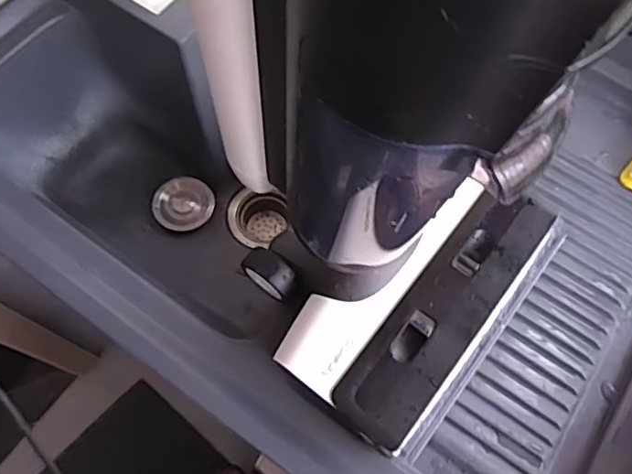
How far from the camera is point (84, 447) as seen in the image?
1324 mm

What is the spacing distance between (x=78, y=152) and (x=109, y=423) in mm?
790

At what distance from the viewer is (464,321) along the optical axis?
47.0 centimetres

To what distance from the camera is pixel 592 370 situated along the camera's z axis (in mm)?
532

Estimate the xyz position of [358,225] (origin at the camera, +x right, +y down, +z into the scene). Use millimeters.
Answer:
(29, -8, 390)

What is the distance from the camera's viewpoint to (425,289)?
0.48 meters

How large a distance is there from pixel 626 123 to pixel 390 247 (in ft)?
1.35

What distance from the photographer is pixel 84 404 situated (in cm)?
136.7

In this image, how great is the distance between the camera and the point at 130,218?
0.89 m

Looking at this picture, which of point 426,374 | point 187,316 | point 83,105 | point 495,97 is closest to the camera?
point 495,97

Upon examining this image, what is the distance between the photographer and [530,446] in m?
0.50

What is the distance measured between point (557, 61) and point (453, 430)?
1.356 feet

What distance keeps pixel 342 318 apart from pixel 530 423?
203 millimetres

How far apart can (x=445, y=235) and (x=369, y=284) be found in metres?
0.09

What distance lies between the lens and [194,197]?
2.656 feet

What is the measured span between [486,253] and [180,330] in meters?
0.29

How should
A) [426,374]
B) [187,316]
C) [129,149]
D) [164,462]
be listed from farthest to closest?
1. [164,462]
2. [129,149]
3. [187,316]
4. [426,374]

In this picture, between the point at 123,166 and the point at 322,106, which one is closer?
the point at 322,106

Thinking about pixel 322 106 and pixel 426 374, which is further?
pixel 426 374

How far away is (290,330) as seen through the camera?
19.58 inches

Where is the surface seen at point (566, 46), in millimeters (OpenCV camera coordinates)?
(70, -54, 157)

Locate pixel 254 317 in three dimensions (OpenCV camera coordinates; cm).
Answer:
(-7.8, 10.3, 73.2)

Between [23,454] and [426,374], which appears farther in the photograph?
[23,454]
